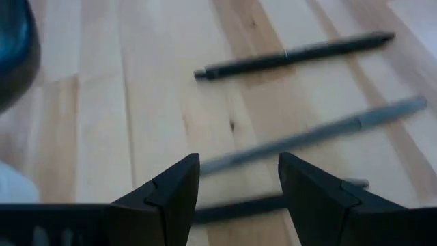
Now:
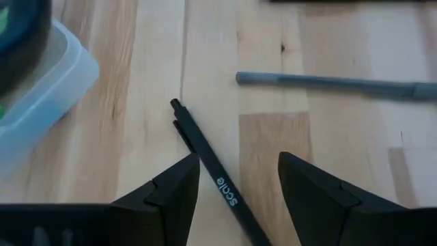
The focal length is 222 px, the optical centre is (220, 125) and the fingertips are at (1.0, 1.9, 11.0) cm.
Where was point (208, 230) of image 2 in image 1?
out of view
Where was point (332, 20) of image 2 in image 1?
[273, 86]
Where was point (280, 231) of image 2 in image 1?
out of view
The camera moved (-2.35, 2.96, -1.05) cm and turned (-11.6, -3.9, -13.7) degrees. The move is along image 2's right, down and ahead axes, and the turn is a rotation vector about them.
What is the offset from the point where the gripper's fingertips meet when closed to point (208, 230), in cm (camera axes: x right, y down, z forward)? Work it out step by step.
In image 1: out of view, so can't triangulate
Estimated depth ≈ 13.9 cm
Right of the camera = (x − centre x) × depth / focal length = (208 − 220) × 13.9 / 222 = -0.8 cm
Down from the camera = (y − centre y) × depth / focal length = (230 − 125) × 13.9 / 222 = 6.6 cm
Offset = (right, down, depth) − fingertips = (-0.8, 6.6, 13.9) − (1.0, 1.9, 11.0) = (-1.8, 4.7, 2.9) cm
Between the fingers? no
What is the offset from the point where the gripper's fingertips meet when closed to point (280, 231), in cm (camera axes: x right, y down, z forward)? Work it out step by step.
In image 1: out of view, so can't triangulate
Estimated depth ≈ 13.2 cm
Right of the camera = (x − centre x) × depth / focal length = (280 − 220) × 13.2 / 222 = 3.6 cm
Down from the camera = (y − centre y) × depth / focal length = (231 − 125) × 13.2 / 222 = 6.3 cm
Offset = (right, down, depth) − fingertips = (3.6, 6.3, 13.2) − (1.0, 1.9, 11.0) = (2.6, 4.4, 2.2) cm
Between the fingers? no
